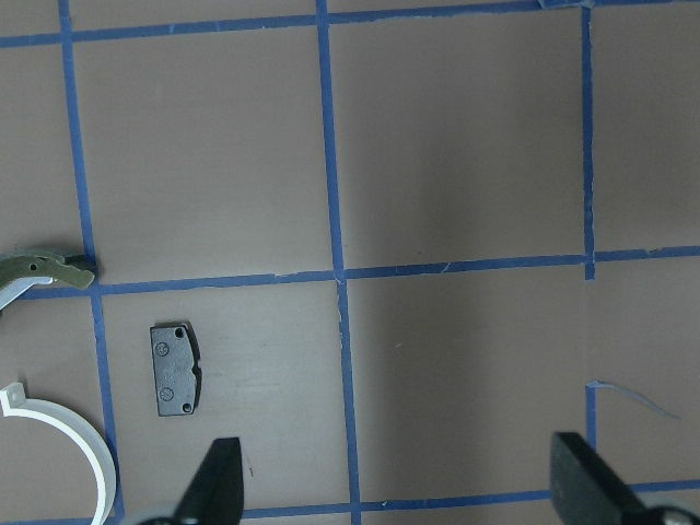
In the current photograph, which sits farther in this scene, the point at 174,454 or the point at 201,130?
the point at 174,454

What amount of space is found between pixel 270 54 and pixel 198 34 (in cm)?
6.9

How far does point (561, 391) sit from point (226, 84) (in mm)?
441

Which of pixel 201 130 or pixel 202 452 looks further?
pixel 202 452

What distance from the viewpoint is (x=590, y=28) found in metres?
0.472

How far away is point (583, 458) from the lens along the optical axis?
0.414 feet

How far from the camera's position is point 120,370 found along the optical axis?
503mm

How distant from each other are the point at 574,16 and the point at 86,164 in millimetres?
480

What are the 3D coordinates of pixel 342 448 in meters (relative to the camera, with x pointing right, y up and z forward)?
(-0.010, -0.186, 0.512)

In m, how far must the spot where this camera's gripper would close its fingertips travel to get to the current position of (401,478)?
0.391

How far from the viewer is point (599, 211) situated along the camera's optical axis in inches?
19.25

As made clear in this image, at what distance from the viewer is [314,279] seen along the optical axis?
19.49 inches

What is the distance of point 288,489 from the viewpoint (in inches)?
20.31

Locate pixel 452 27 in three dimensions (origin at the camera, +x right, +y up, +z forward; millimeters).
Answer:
(92, 220, 472)

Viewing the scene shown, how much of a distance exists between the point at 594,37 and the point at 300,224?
1.073 ft

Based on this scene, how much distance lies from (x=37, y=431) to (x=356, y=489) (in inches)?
12.83

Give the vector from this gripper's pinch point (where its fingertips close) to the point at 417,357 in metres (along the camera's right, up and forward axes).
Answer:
(0.051, -0.034, 0.342)

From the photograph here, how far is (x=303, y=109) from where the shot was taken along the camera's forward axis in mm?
479

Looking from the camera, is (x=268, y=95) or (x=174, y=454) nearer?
(x=268, y=95)

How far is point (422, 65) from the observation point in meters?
0.475

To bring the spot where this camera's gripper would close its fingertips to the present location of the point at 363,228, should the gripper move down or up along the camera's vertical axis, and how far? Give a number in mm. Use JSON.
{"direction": "up", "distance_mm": 93}

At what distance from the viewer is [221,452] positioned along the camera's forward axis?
135 mm

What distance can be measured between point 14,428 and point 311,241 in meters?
0.354

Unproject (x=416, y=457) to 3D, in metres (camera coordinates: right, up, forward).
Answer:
(0.064, -0.195, 0.513)

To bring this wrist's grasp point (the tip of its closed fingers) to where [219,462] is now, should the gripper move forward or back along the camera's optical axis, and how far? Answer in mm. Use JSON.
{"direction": "back", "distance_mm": 30}
